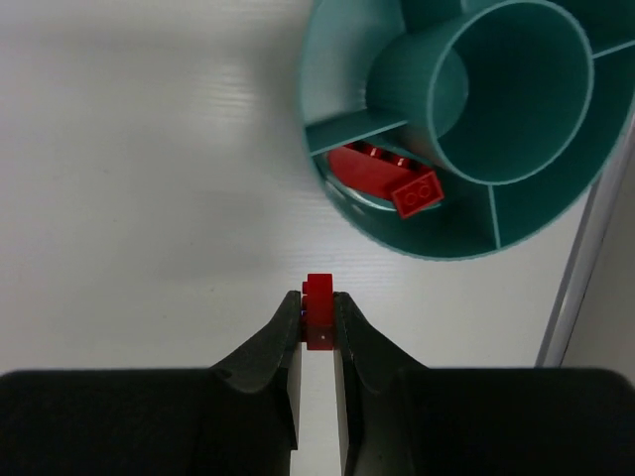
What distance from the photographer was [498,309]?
32.1 centimetres

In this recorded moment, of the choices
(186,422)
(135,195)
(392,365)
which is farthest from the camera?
(135,195)

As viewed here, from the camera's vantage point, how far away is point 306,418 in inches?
13.26

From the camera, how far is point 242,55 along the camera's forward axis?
22.6cm

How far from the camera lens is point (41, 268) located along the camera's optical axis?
0.842ft

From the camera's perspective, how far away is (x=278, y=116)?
0.241 meters

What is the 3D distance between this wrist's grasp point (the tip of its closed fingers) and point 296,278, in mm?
137

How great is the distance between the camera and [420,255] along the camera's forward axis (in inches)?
7.11

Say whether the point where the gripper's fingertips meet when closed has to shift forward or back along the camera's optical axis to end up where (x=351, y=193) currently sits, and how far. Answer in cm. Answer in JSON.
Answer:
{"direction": "forward", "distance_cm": 6.2}

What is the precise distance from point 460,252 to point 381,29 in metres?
0.127

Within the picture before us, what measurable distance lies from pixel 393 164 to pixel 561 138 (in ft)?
0.248

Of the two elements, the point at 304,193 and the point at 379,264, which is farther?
the point at 379,264

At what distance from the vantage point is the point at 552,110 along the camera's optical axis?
15.5 cm

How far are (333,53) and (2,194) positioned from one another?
0.217 meters

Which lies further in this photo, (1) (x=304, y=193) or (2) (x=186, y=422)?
(1) (x=304, y=193)

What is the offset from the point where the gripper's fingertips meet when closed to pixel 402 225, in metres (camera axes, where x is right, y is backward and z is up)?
(0.043, -0.056, 0.031)

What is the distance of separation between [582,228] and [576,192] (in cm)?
17.2

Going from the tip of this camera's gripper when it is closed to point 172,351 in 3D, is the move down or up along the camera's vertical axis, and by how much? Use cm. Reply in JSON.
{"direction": "down", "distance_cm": 6.1}

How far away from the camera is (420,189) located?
19.6cm

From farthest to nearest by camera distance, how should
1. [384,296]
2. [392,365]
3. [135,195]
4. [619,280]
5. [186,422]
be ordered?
[619,280], [384,296], [135,195], [392,365], [186,422]

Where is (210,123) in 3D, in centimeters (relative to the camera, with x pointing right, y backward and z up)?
(-7.0, -23.8, 7.3)

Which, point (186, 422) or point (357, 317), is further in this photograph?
point (357, 317)

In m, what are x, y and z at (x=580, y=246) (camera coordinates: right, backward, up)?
(0.219, -0.331, -0.003)

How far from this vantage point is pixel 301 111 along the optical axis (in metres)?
0.155

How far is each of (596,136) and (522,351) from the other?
0.221 metres

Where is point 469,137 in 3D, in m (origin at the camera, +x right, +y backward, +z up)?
(0.076, -0.205, 0.056)

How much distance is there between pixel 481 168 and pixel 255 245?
0.160 m
